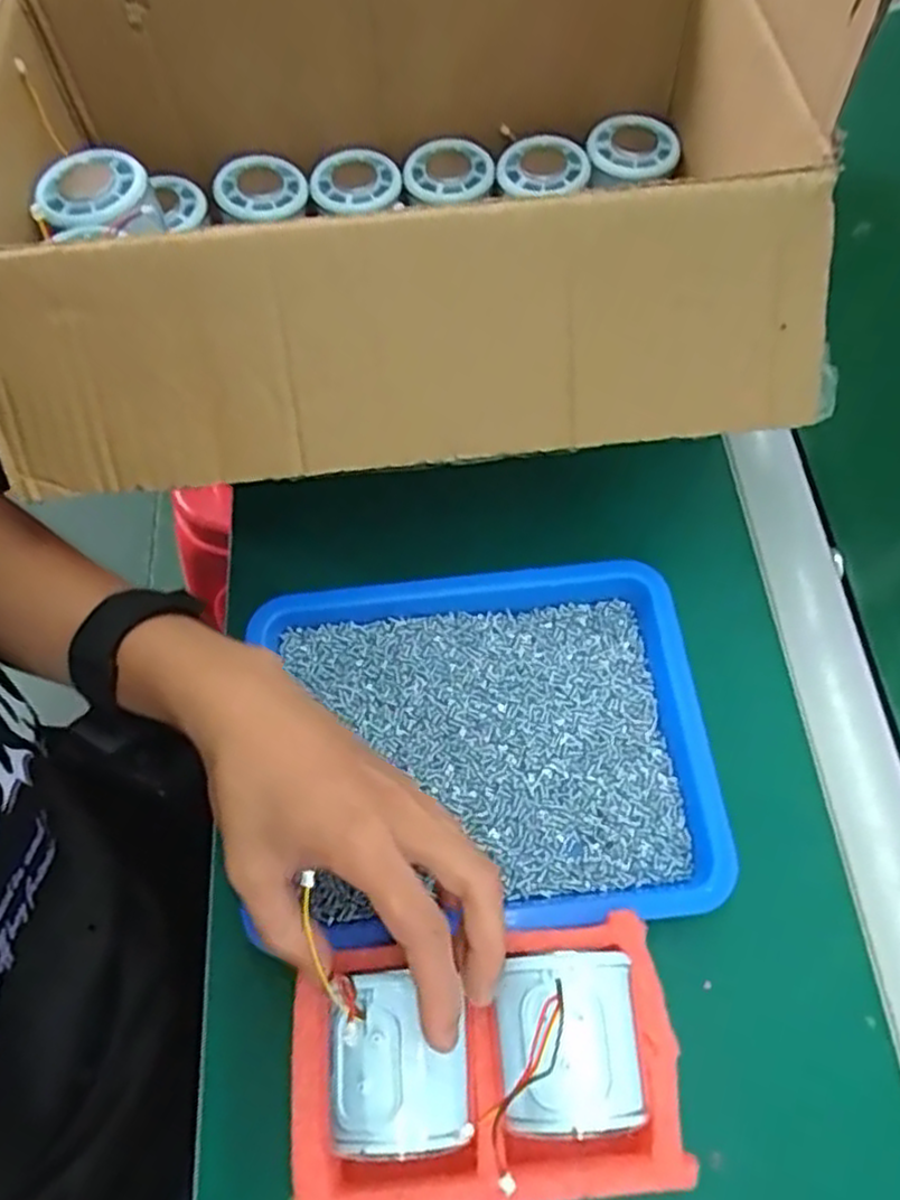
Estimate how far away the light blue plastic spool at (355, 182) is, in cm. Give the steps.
Endpoints: (309, 182), (402, 182)
Actual span ≈ 5.8 cm
Span in the image = 402 - 309 = 93 px
Focal length ≈ 800 px
Distance = focal length * actual span / span in the image = 800 * 5.8 / 93 = 49.9 cm
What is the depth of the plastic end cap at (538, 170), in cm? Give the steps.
Endpoints: (496, 167), (591, 168)
Actual span ≈ 5.8 cm
Span in the image = sqrt((591 - 496)^2 + (168 - 167)^2) = 95 px
Distance = focal length * actual span / span in the image = 800 * 5.8 / 95 = 48.8 cm
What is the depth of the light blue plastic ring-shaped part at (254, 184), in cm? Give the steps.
Endpoints: (211, 189), (308, 189)
Actual span ≈ 6.0 cm
Span in the image = 308 - 211 = 97 px
Distance = focal length * actual span / span in the image = 800 * 6.0 / 97 = 49.5 cm
